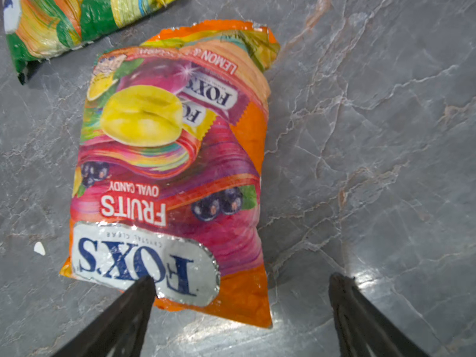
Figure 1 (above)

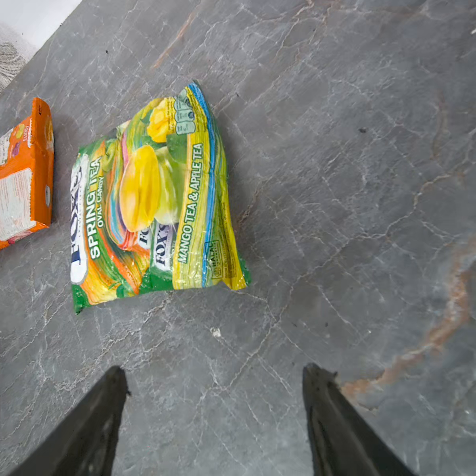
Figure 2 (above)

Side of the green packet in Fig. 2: left.
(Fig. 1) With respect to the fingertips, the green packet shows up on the left side of the frame.
